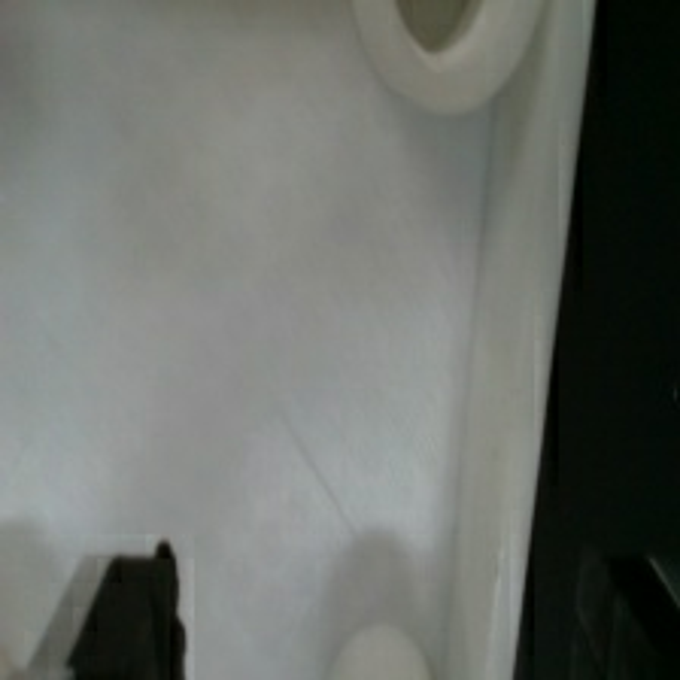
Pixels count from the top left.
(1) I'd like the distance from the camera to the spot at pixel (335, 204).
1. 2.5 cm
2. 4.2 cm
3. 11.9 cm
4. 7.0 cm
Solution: 3
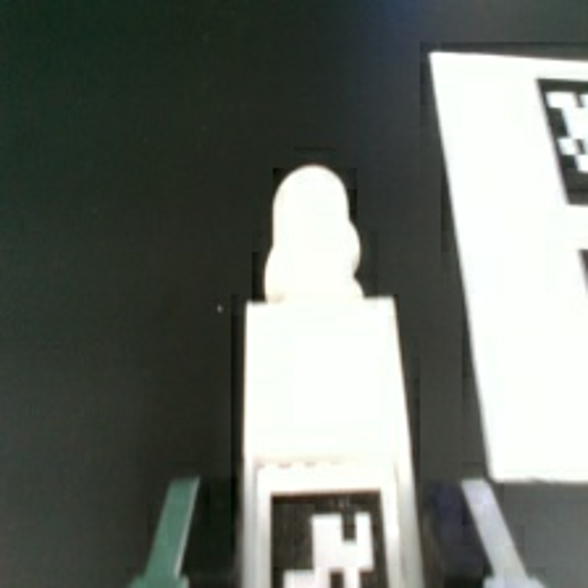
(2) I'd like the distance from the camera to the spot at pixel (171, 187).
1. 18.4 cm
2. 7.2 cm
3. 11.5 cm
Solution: 1
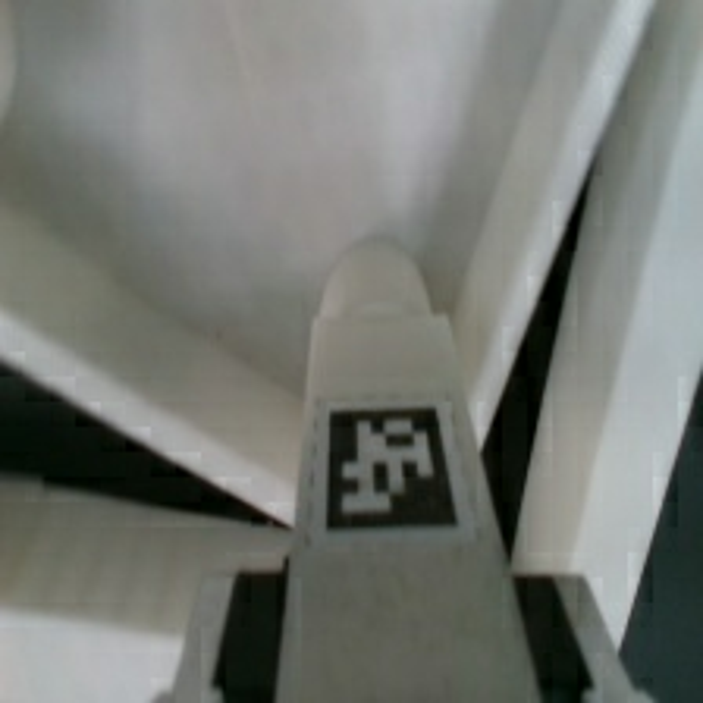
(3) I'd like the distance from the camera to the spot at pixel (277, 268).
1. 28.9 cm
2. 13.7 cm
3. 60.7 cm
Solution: 2
